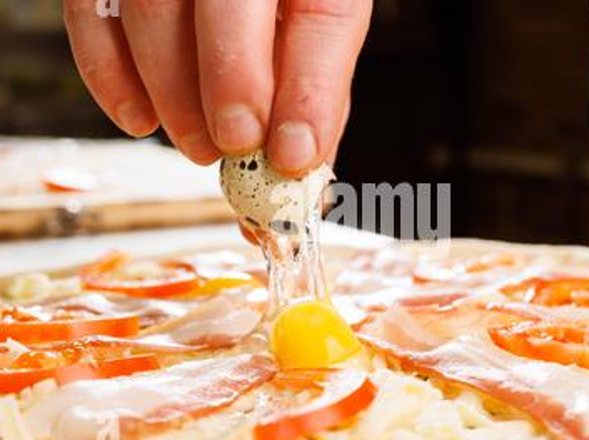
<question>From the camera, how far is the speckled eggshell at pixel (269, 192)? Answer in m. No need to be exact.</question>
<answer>0.42 m</answer>
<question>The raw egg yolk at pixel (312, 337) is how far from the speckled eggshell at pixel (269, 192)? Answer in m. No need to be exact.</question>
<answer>0.04 m</answer>
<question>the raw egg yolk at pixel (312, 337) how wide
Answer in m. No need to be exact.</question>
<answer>0.02 m</answer>
